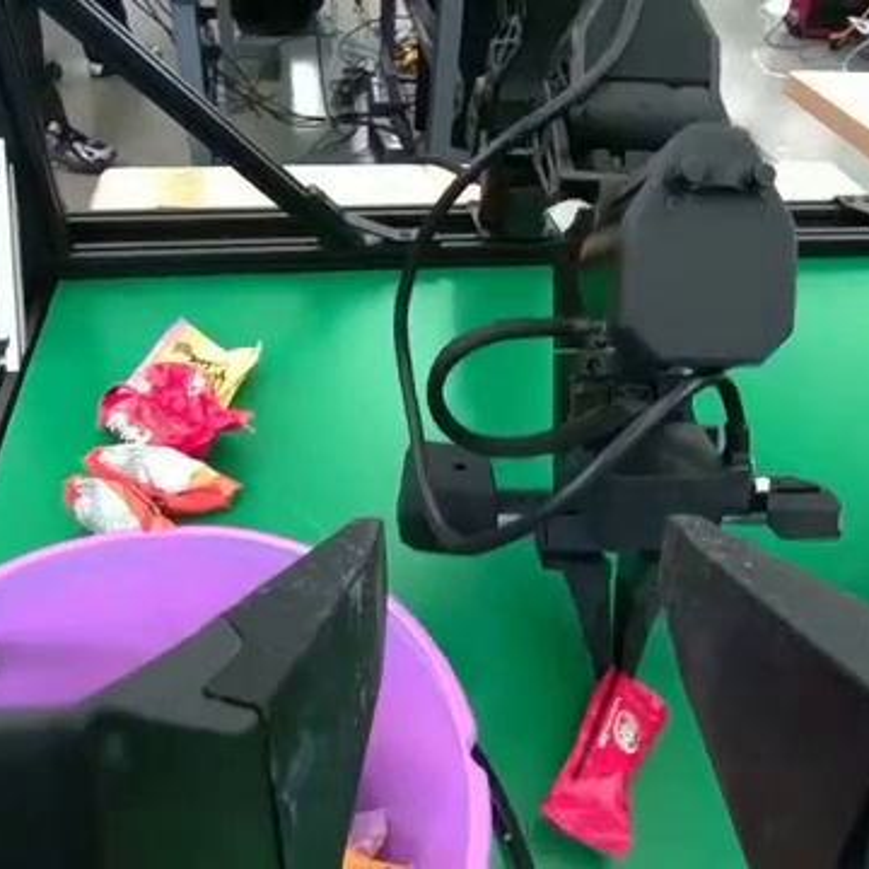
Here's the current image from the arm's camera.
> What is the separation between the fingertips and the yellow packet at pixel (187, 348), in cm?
43.3
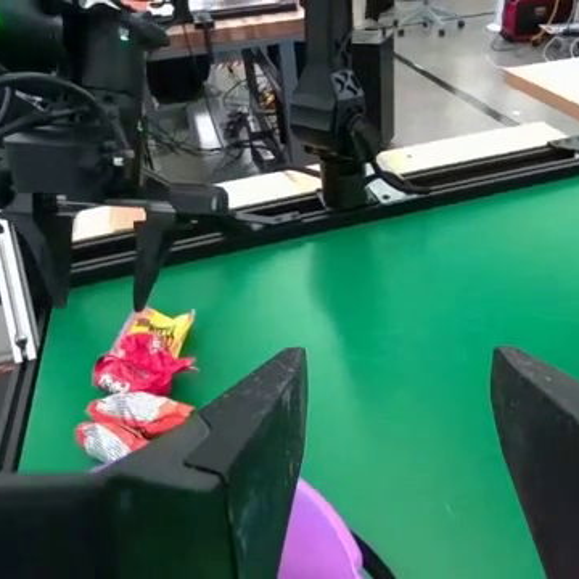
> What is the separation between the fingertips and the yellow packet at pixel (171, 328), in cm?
42.1
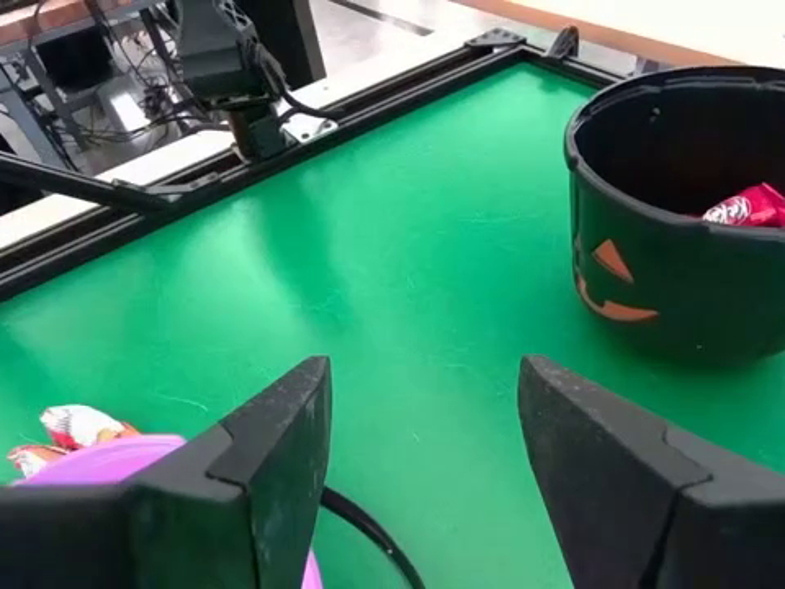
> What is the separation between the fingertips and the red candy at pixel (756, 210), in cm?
35.7
